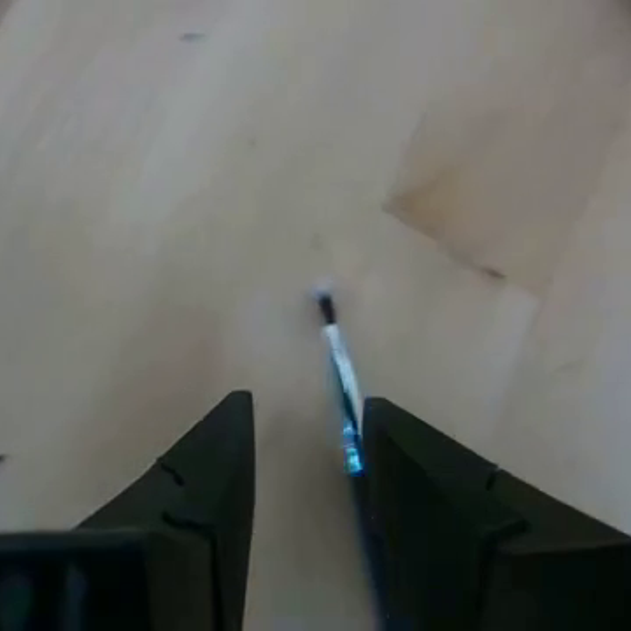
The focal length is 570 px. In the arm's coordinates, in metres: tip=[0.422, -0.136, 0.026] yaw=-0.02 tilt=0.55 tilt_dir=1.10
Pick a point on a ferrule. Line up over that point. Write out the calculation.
Ferrule: at (342, 375)
Where the gripper would land: (300, 418)
Error right in the picture ≈ 0.009 m
Error up in the picture ≈ 0.008 m
Picture right, in the arm's axes = (cos(yaw), sin(yaw)) = (cos(-0.02), sin(-0.02)) = (1.000, -0.020)
Picture up, in the arm's axes = (-sin(yaw), cos(yaw)) = (0.020, 1.000)
Move = error right × picture right + error up × picture up = 0.009 × (1.000, -0.020) + 0.008 × (0.020, 1.000) = (0.009, 0.008) m
Target = tip + move = (0.422, -0.136) + (0.009, 0.008) = (0.431, -0.128) m
Distance to move = √(0.009² + 0.008²) = 0.012 m
Lined up to begin with (within 0.02 m)? 0.012 < 0.02, so yes
